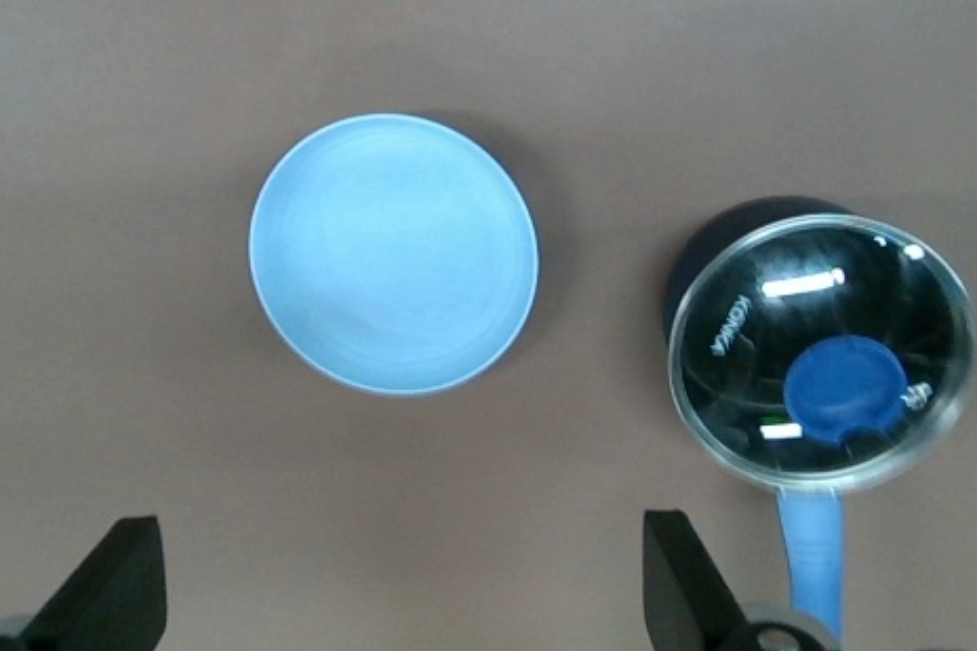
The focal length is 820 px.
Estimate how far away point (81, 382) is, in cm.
62.5
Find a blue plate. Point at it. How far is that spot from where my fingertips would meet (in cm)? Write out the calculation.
Where the fingertips would meet: at (404, 527), depth ≈ 16.4 cm
Blue plate: at (394, 239), depth ≈ 57.4 cm
Ahead = object depth - fingertip depth = 57.4 - 16.4 = 41.0 cm
Right of the fingertips ≈ -3.4 cm
Down from the fingertips ≈ -5.4 cm
Distance = √(ahead² + right² + down²) = √(41.0² + (-3.4)² + (-5.4)²) = 41.5 cm
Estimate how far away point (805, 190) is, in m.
0.532
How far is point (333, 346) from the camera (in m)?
0.586
